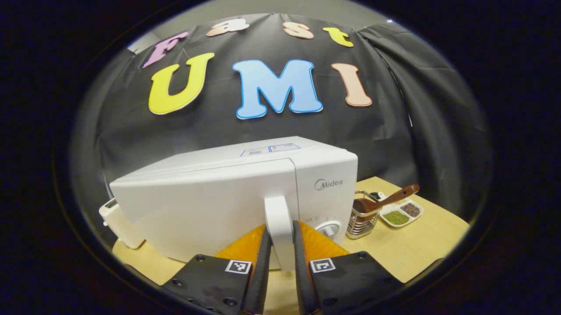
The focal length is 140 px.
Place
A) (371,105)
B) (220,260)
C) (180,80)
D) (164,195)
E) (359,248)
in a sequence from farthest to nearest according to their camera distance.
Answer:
1. (371,105)
2. (180,80)
3. (359,248)
4. (164,195)
5. (220,260)

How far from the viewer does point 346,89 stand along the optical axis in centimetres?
56.5

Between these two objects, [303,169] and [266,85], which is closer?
[303,169]

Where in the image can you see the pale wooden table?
(420, 236)

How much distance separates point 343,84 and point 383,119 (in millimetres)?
317

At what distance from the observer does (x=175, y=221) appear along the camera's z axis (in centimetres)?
13.1

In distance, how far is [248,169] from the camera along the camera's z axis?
0.430 feet

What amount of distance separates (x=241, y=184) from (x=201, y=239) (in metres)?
0.13

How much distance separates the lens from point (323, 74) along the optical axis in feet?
1.77

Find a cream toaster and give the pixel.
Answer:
(120, 223)

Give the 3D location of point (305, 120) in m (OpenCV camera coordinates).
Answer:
(0.102, -0.188, 0.554)

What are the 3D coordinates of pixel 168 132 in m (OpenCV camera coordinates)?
(-0.466, -0.130, 0.434)

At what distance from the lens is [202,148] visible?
0.49m

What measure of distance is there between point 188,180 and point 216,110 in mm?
461

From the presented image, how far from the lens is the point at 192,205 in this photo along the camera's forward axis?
127 mm

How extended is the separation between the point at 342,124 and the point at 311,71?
0.33 metres

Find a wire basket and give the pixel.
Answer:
(361, 221)

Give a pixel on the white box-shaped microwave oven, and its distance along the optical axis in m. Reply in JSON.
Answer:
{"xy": [236, 201], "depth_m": 0.132}

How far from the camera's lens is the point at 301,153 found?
0.16m

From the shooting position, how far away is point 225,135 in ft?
1.65

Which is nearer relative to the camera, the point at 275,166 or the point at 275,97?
the point at 275,166

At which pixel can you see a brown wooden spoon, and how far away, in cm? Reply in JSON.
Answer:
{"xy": [388, 201], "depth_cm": 22.0}
